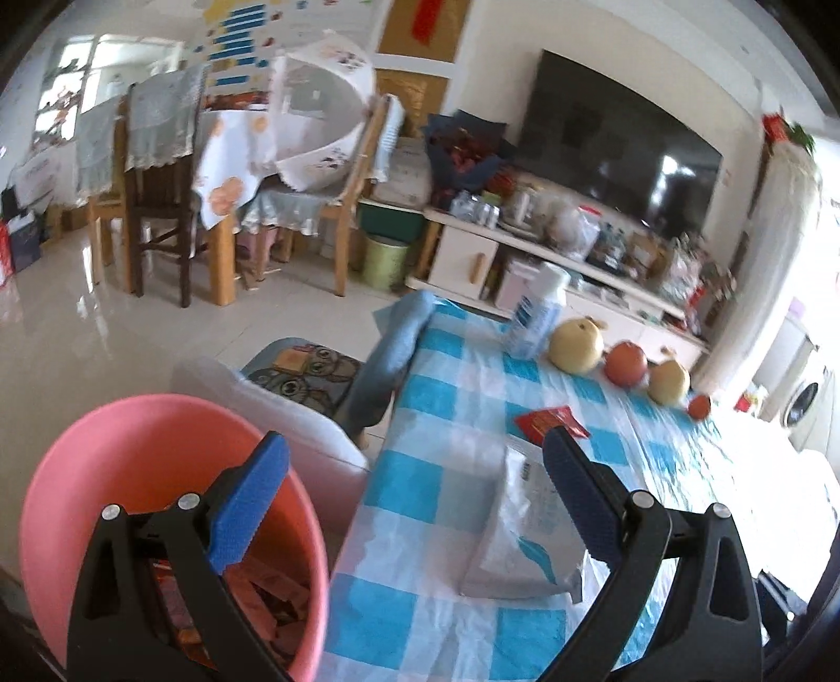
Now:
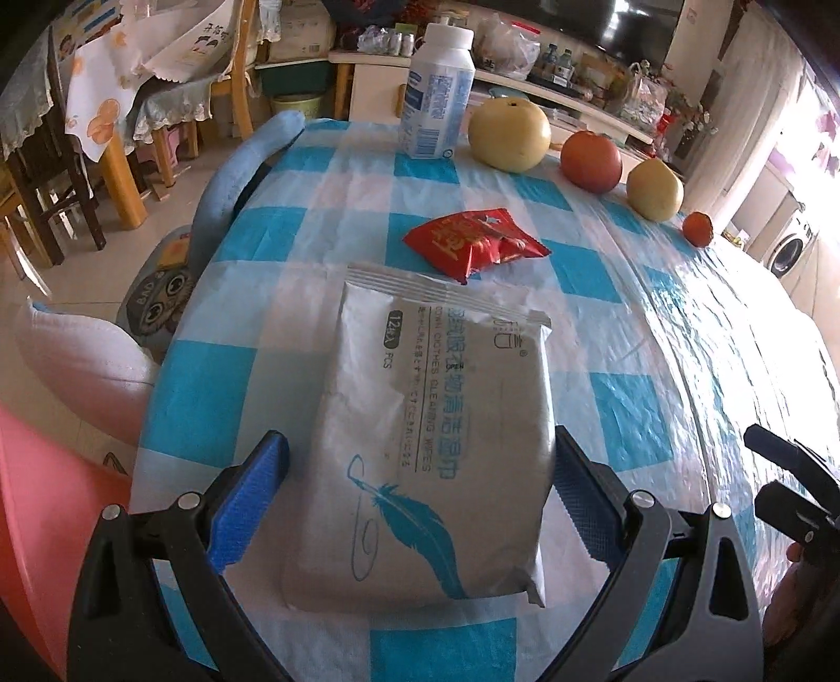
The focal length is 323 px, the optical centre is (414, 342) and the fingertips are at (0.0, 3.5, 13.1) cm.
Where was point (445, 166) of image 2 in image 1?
[532, 367]
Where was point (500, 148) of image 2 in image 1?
[568, 358]
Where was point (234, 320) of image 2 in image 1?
[427, 448]
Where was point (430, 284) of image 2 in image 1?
[536, 450]
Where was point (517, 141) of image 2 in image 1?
[580, 355]
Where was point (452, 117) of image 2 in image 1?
[544, 335]
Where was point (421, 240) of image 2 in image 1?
[526, 424]
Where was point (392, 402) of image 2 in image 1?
[525, 503]
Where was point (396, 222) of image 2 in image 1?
[510, 408]
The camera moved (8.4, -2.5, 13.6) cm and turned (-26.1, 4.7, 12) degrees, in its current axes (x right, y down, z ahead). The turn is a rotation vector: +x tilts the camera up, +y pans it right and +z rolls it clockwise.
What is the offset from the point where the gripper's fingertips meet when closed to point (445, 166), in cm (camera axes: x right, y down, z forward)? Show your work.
Match in image 1: (532, 367)
Lens distortion: too large to triangulate
Depth ~ 26.0 cm
Right of the camera ~ 2.8 cm
Down from the camera ~ -16.0 cm
Offset = (right, down, depth) - fingertips = (2.8, -16.0, 26.0) - (0.0, 3.5, 13.1) = (2.8, -19.5, 12.9) cm
Between the fingers? no
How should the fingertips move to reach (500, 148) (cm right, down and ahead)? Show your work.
Match in image 1: (568, 358)
Lens distortion: too large to triangulate
Depth ~ 25.1 cm
Right of the camera ~ 7.9 cm
Down from the camera ~ -17.9 cm
Offset = (right, down, depth) - fingertips = (7.9, -17.9, 25.1) - (0.0, 3.5, 13.1) = (7.9, -21.4, 12.0) cm
Between the fingers? no
